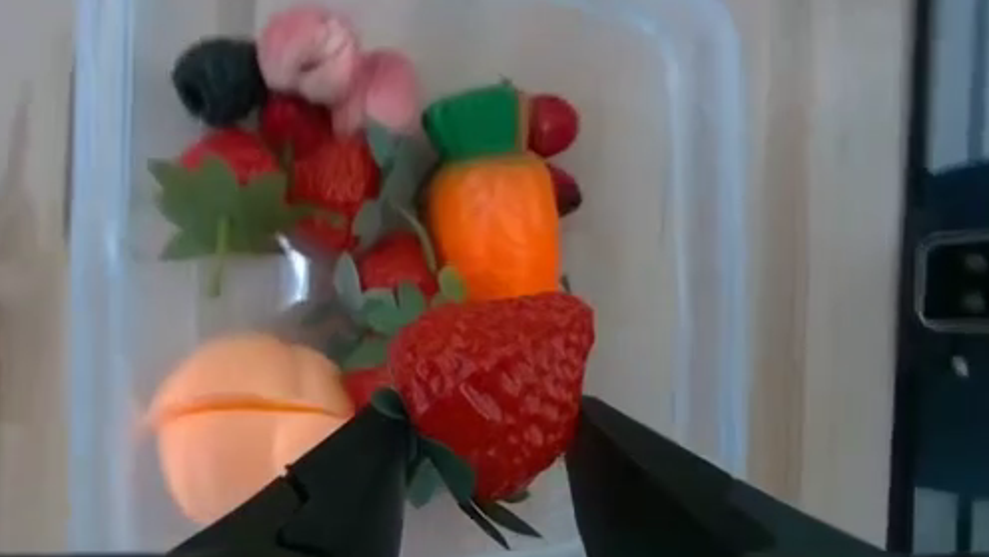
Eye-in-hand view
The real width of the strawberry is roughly 2.7 cm.
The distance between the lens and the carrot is 19.3 cm.
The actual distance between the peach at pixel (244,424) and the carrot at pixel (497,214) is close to 9.4 cm.
